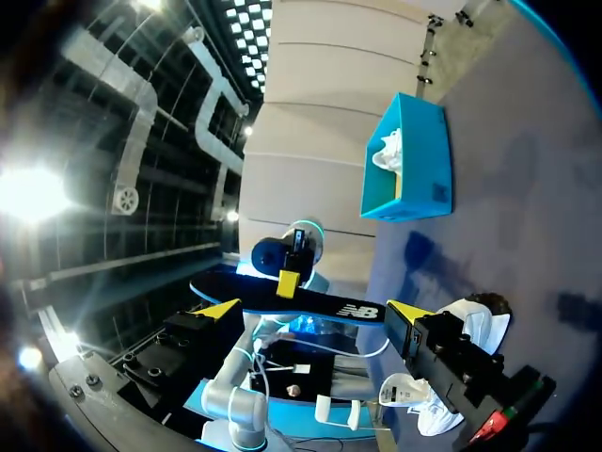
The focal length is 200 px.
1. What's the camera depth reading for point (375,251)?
Approx. 0.92m.
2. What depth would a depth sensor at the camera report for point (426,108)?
Approx. 0.38m.
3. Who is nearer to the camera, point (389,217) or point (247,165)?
Point (389,217).
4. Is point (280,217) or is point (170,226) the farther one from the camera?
Point (170,226).
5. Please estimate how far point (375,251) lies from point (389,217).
Approx. 0.36m.
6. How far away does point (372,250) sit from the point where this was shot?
Approx. 2.03m.
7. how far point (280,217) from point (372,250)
Approx. 1.02m.
